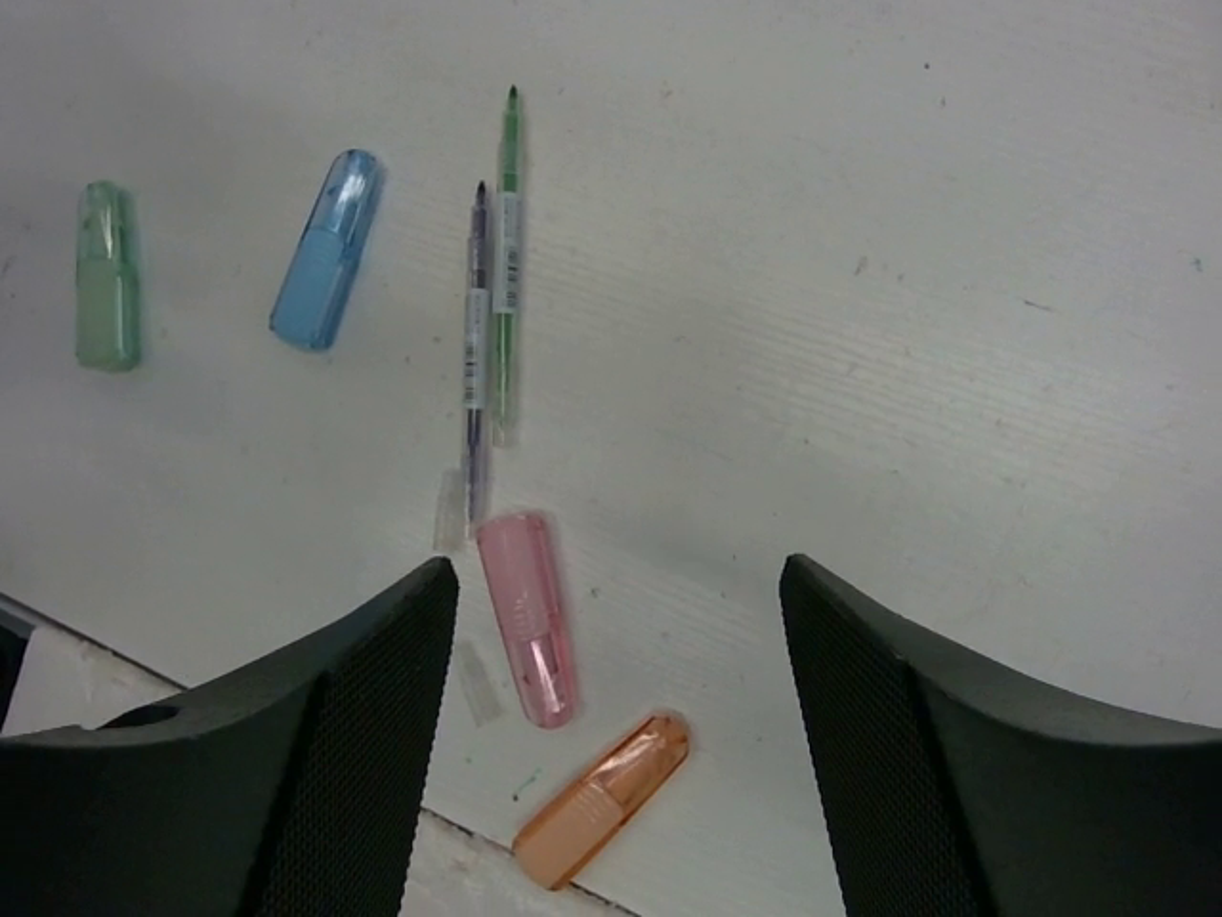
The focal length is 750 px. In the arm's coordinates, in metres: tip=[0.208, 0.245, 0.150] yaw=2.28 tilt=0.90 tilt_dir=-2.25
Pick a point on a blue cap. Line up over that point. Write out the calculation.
Blue cap: at (312, 300)
Where the gripper would land: (706, 519)
Error right in the picture: about -0.161 m
Error up in the picture: about 0.089 m
Picture right, in the arm's axes = (cos(yaw), sin(yaw)) = (cos(2.28), sin(2.28)) = (-0.651, 0.759)
Picture up, in the arm's axes = (-sin(yaw), cos(yaw)) = (-0.759, -0.651)
Move = error right * picture right + error up * picture up = -0.161 * (-0.651, 0.759) + 0.089 * (-0.759, -0.651) = (0.037, -0.180) m
Target = tip + move = (0.208, 0.245) + (0.037, -0.180) = (0.245, 0.065) m
Distance to move = sqrt(0.037^2 + (-0.180)^2) = 0.184 m
Lined up to begin with (within 0.02 m)? 0.184 >= 0.02, so no
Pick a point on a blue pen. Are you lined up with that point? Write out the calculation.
Blue pen: at (478, 243)
Where the gripper would land: (706, 519)
Error right in the picture: about -0.091 m
Error up in the picture: about 0.110 m
Picture right, in the arm's axes = (cos(yaw), sin(yaw)) = (cos(2.28), sin(2.28)) = (-0.651, 0.759)
Picture up, in the arm's axes = (-sin(yaw), cos(yaw)) = (-0.759, -0.651)
Move = error right * picture right + error up * picture up = -0.091 * (-0.651, 0.759) + 0.110 * (-0.759, -0.651) = (-0.024, -0.141) m
Target = tip + move = (0.208, 0.245) + (-0.024, -0.141) = (0.184, 0.104) m
Distance to move = sqrt((-0.024)^2 + (-0.141)^2) = 0.143 m
Lined up (within 0.02 m)? 0.143 >= 0.02, so no
